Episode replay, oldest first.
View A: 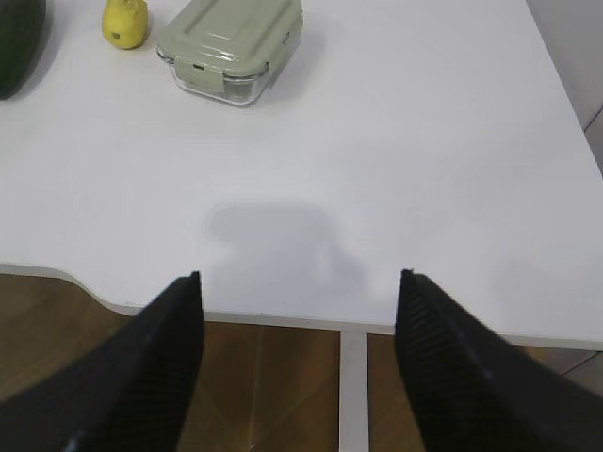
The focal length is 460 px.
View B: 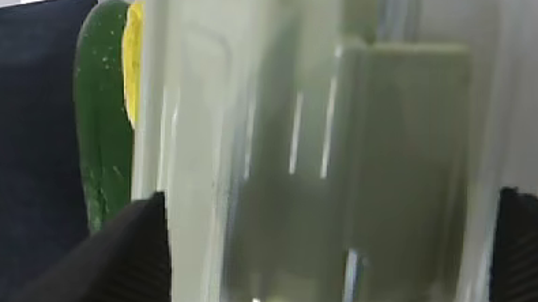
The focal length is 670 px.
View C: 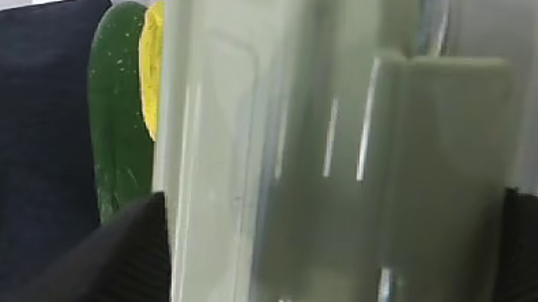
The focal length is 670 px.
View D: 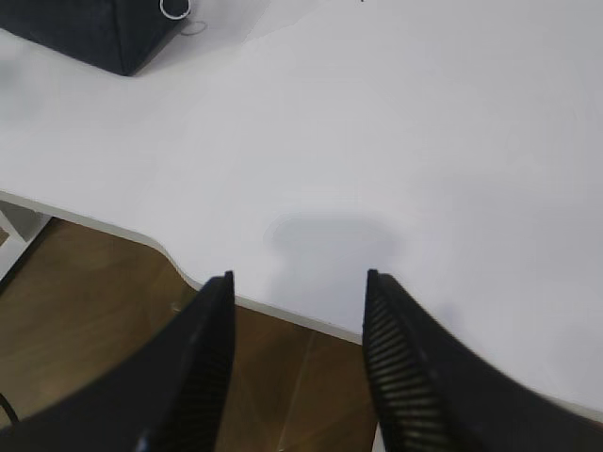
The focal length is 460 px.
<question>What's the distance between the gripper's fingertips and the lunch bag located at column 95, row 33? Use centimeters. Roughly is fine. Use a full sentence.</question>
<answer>The separation between the fingertips and the lunch bag located at column 95, row 33 measures 42cm.</answer>
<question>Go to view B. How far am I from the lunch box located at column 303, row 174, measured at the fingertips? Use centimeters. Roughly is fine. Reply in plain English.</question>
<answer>Distance from the fingertips to the lunch box located at column 303, row 174: 2cm.</answer>
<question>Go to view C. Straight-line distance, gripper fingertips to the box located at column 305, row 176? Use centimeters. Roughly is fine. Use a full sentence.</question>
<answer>The distance separating the box located at column 305, row 176 from the fingertips is 2cm.</answer>
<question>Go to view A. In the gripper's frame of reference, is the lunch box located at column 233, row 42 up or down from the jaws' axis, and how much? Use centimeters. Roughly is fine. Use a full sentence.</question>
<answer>In gripper coordinates, the vertical delta from the gripper's pointing axis to the lunch box located at column 233, row 42 is 4cm up.</answer>
